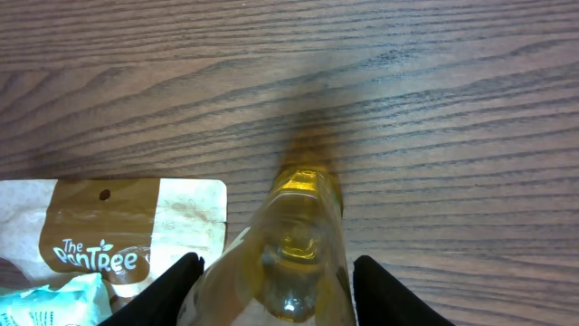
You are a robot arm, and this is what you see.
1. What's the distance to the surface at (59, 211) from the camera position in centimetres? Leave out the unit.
18.4
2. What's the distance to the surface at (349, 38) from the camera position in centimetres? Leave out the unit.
16.8
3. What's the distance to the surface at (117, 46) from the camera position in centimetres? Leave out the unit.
19.4
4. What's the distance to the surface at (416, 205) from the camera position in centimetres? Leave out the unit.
17.4
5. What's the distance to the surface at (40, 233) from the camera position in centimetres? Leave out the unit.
18.1
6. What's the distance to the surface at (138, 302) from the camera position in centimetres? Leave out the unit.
6.3
